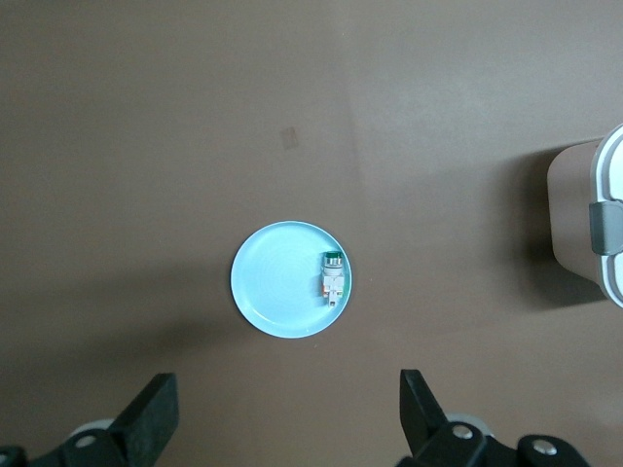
The light blue plate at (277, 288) sits 591mm from the camera.
To line the gripper up with the light blue plate, it needs to move 48mm left.
